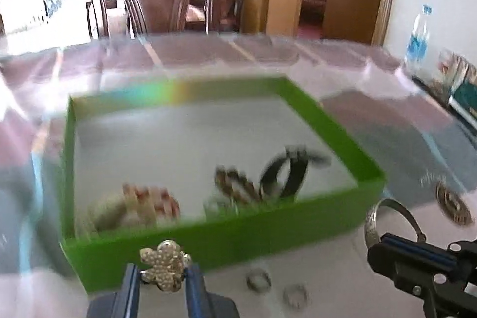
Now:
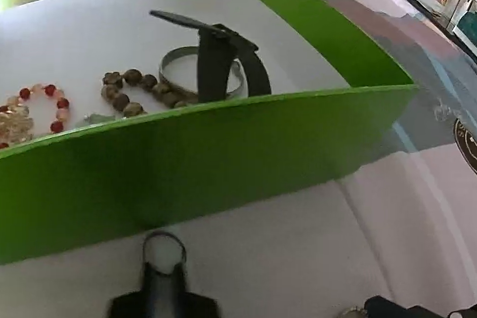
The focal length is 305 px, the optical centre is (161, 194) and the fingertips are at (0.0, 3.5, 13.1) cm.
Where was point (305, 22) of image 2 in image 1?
[326, 136]
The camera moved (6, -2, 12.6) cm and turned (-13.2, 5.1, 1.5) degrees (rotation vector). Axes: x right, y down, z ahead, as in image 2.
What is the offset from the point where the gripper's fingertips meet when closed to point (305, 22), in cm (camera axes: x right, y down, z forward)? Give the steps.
Match in image 1: (326, 136)
Lens distortion: too large to triangulate
Depth: about 16.3 cm
Right of the camera: about 9.6 cm
Down from the camera: about -11.5 cm
Offset = (right, down, depth) - fingertips = (9.6, -11.5, 16.3) - (0.0, 3.5, 13.1) = (9.6, -15.0, 3.2) cm
Between the fingers? no
